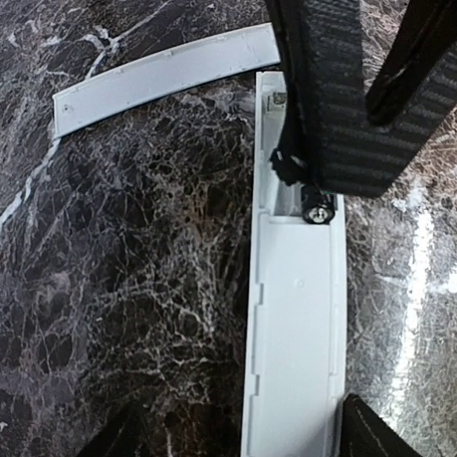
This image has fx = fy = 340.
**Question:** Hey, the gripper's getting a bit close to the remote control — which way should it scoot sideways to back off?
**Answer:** left

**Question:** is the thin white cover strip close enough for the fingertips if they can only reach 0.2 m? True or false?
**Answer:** true

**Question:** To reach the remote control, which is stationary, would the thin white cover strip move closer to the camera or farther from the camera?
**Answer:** closer

